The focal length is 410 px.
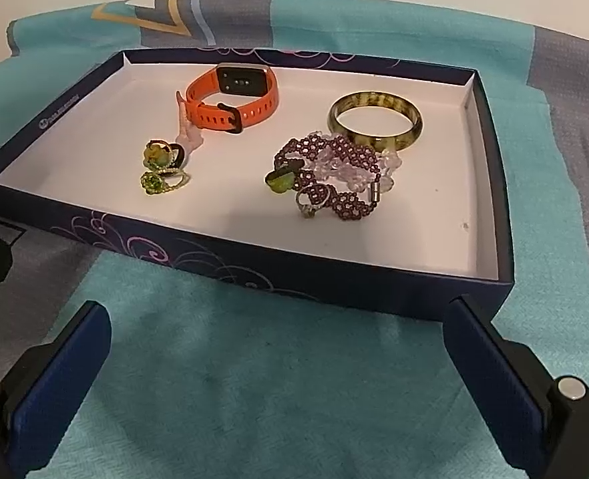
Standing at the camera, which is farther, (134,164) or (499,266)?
(134,164)

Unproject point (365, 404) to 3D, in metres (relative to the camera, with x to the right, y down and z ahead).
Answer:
(0.027, 0.062, 0.144)

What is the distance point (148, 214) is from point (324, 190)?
96 mm

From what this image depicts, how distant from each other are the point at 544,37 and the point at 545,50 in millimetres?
13

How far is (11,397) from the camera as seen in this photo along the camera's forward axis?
0.063m

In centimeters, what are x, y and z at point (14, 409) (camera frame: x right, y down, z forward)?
(-5.3, 3.5, 6.0)

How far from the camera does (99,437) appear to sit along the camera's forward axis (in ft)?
0.442

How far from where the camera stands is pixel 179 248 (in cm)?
17.4

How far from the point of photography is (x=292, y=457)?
0.132 meters

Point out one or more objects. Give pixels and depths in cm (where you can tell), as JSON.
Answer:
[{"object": "orange watch", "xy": [236, 105]}, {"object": "purple bead bracelet", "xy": [333, 176]}, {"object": "green-brown bangle", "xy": [374, 122]}, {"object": "shallow dark blue box", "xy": [246, 262], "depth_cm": 16.7}]

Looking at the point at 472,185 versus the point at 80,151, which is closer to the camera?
the point at 472,185

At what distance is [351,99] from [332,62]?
36 mm

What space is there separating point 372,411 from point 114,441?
0.324 feet

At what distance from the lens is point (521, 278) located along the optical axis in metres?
0.175

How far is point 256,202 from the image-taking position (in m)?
0.217

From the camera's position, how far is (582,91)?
30.1cm

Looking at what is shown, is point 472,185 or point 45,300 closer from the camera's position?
point 45,300

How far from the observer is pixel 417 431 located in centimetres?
13.4
